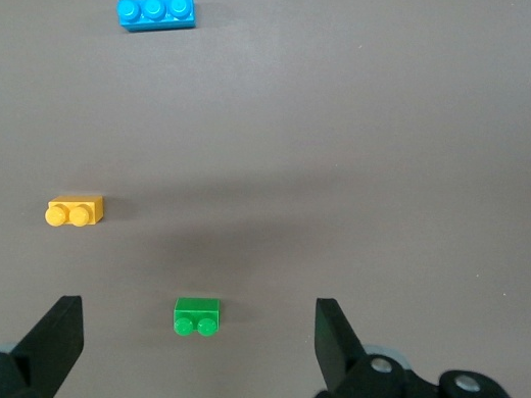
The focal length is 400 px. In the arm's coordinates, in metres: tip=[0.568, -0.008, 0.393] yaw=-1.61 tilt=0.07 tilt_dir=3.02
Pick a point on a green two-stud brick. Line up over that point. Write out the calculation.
Green two-stud brick: at (199, 315)
Where the gripper would land: (220, 156)
Error right in the picture ~ -0.033 m
Error up in the picture ~ -0.217 m
Picture right, in the arm's axes = (cos(yaw), sin(yaw)) = (cos(-1.61), sin(-1.61)) = (-0.039, -0.999)
Picture up, in the arm's axes = (-sin(yaw), cos(yaw)) = (0.999, -0.039)
Move = error right * picture right + error up * picture up = -0.033 * (-0.039, -0.999) + (-0.217) * (0.999, -0.039) = (-0.215, 0.041) m
Target = tip + move = (0.568, -0.008) + (-0.215, 0.041) = (0.353, 0.033) m
Distance to move = sqrt((-0.215)**2 + 0.041**2) = 0.219 m
Lined up already (within 0.02 m)? 0.219 >= 0.02, so no
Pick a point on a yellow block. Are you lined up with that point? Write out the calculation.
Yellow block: at (75, 212)
Where the gripper would land: (220, 156)
Error right in the picture ~ -0.192 m
Error up in the picture ~ -0.063 m
Picture right, in the arm's axes = (cos(yaw), sin(yaw)) = (cos(-1.61), sin(-1.61)) = (-0.039, -0.999)
Picture up, in the arm's axes = (-sin(yaw), cos(yaw)) = (0.999, -0.039)
Move = error right * picture right + error up * picture up = -0.192 * (-0.039, -0.999) + (-0.063) * (0.999, -0.039) = (-0.055, 0.194) m
Target = tip + move = (0.568, -0.008) + (-0.055, 0.194) = (0.513, 0.186) m
Distance to move = sqrt((-0.055)**2 + 0.194**2) = 0.202 m
Lined up (within 0.02 m)? 0.202 >= 0.02, so no
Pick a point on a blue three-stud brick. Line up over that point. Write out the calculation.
Blue three-stud brick: at (156, 9)
Where the gripper would land: (220, 156)
Error right in the picture ~ -0.073 m
Error up in the picture ~ 0.192 m
Picture right, in the arm's axes = (cos(yaw), sin(yaw)) = (cos(-1.61), sin(-1.61)) = (-0.039, -0.999)
Picture up, in the arm's axes = (-sin(yaw), cos(yaw)) = (0.999, -0.039)
Move = error right * picture right + error up * picture up = -0.073 * (-0.039, -0.999) + 0.192 * (0.999, -0.039) = (0.195, 0.065) m
Target = tip + move = (0.568, -0.008) + (0.195, 0.065) = (0.763, 0.057) m
Distance to move = sqrt(0.195**2 + 0.065**2) = 0.206 m
Lined up already (within 0.02 m)? 0.206 >= 0.02, so no
